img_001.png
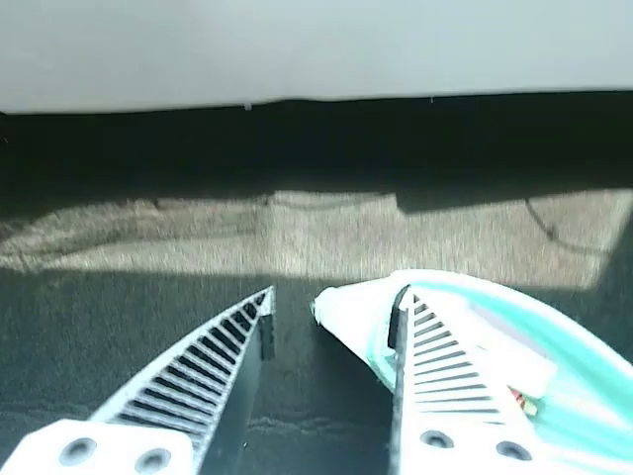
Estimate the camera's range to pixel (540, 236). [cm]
Roughly 34.9 cm.
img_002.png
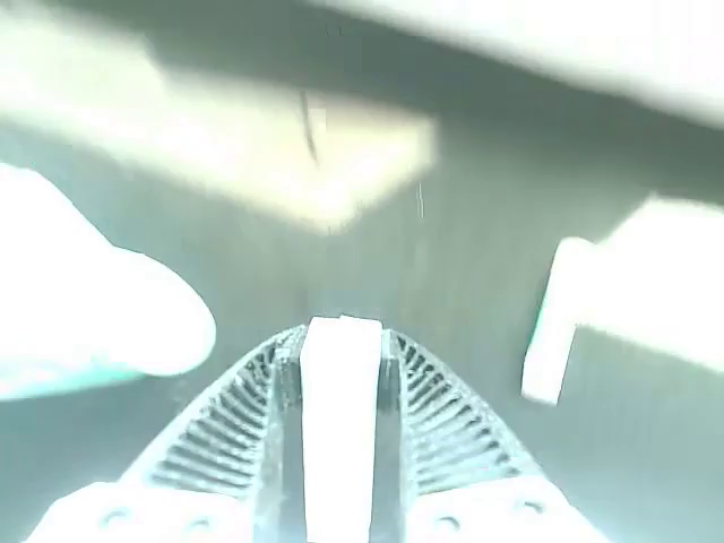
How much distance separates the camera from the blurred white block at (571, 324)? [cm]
Roughly 30.6 cm.
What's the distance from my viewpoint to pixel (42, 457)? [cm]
Roughly 26.5 cm.
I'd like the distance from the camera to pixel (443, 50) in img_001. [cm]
Roughly 32.8 cm.
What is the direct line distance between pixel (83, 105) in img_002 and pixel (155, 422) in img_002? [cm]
Roughly 20.2 cm.
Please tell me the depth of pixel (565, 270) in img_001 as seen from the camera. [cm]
Roughly 33.6 cm.
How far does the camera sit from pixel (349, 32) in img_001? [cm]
Roughly 31.0 cm.
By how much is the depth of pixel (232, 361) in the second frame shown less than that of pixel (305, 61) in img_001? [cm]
4.7 cm.
